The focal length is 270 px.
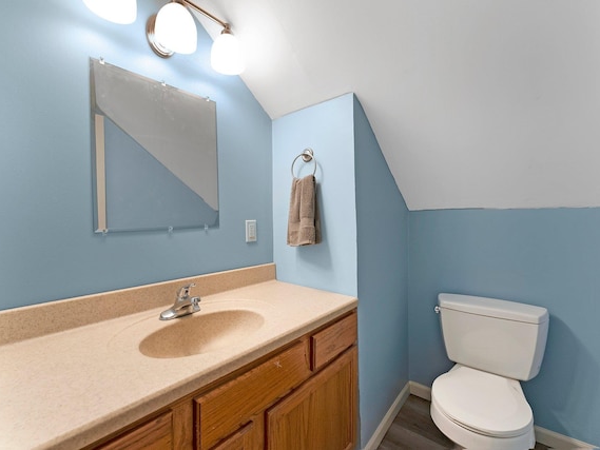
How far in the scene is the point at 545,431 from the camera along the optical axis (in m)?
1.49

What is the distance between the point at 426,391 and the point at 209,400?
1693 mm

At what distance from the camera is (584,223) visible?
1.38 meters

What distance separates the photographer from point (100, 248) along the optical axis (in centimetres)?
104

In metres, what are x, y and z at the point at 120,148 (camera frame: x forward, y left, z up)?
(1.09, 0.71, 0.31)

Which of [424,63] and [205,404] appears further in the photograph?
[424,63]

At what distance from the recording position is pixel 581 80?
1.03 meters

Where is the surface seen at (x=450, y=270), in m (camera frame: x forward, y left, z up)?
(1.75, -0.96, -0.29)

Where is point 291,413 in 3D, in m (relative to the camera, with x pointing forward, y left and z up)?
(0.95, 0.03, -0.65)

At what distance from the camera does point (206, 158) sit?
1354 millimetres

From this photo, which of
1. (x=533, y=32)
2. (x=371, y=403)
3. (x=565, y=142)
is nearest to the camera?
(x=533, y=32)

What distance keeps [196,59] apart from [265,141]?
20.5 inches

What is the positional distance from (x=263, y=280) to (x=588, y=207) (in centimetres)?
172

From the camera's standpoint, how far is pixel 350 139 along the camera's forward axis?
4.30ft

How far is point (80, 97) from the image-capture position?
1.00 m

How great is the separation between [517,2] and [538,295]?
4.58 ft

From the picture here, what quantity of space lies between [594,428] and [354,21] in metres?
2.26

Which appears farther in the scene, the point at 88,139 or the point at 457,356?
the point at 457,356

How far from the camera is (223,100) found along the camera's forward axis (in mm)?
1432

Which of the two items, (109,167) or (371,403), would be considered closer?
(109,167)

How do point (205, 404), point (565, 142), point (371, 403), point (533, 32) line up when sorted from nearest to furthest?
point (205, 404) < point (533, 32) < point (565, 142) < point (371, 403)

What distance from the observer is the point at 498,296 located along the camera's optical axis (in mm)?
1597

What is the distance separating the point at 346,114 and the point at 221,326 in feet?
3.72
